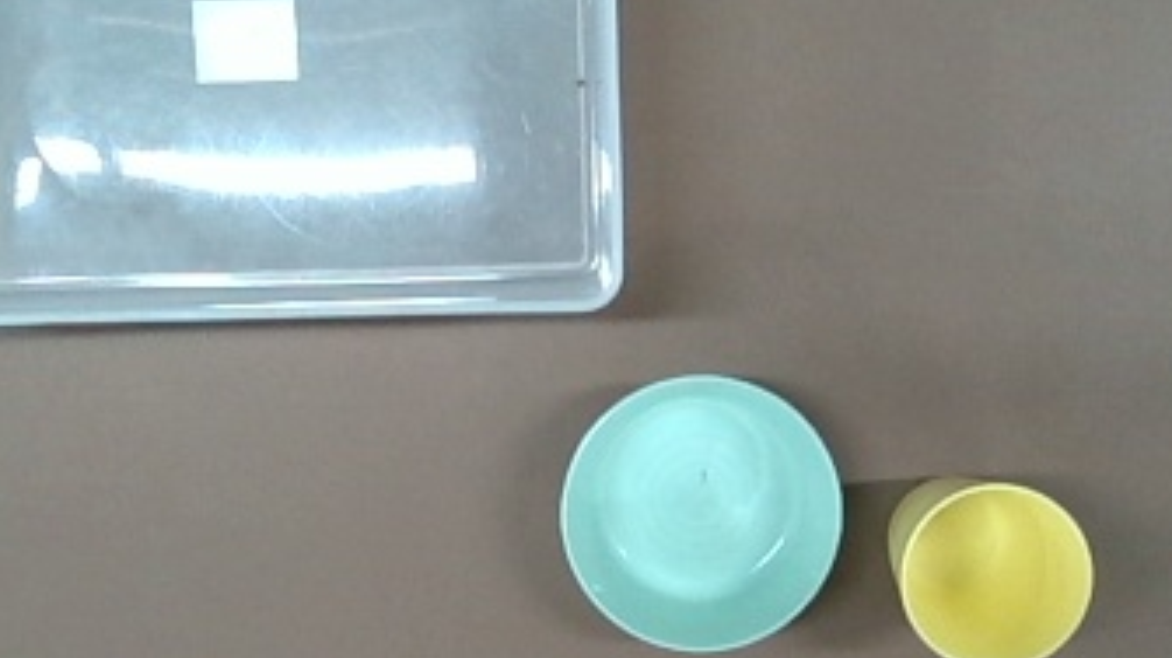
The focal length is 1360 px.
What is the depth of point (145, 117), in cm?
60.0
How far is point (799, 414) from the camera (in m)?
0.615
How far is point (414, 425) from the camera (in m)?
0.618
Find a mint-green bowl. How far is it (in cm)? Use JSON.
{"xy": [697, 491], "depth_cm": 62.1}
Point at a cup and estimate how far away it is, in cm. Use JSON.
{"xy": [984, 558], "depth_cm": 57.9}
